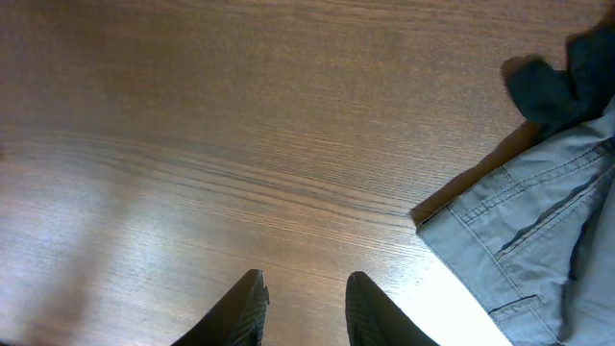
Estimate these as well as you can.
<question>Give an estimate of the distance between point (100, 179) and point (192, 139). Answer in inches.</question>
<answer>about 5.0 inches</answer>
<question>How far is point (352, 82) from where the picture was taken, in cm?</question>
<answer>about 26.8 centimetres</answer>
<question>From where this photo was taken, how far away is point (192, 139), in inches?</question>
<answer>about 12.2 inches</answer>
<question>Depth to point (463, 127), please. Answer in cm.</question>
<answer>about 26.1 centimetres</answer>
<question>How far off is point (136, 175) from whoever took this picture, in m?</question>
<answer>about 0.335 metres</answer>
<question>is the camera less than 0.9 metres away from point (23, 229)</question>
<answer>yes</answer>
